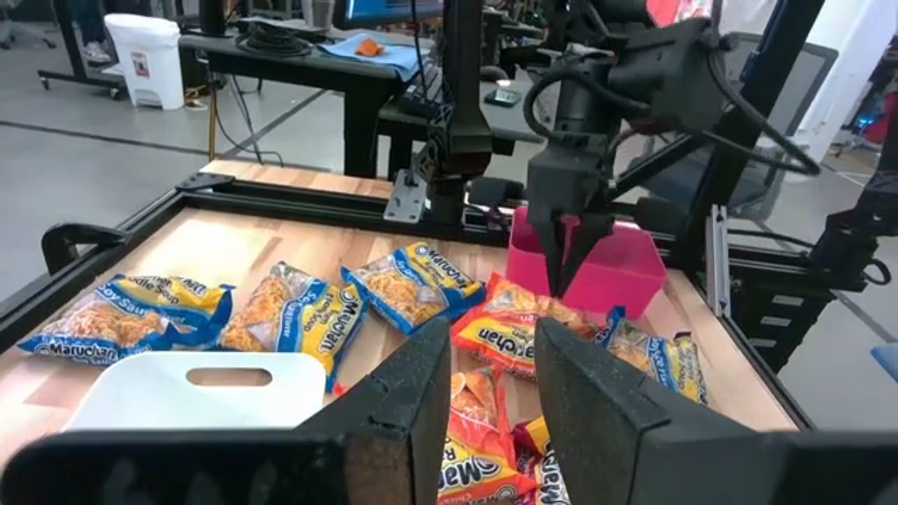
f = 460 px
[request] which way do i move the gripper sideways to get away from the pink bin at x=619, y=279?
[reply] Left.
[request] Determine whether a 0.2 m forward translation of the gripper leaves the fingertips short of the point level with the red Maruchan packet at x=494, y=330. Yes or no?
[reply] Yes.
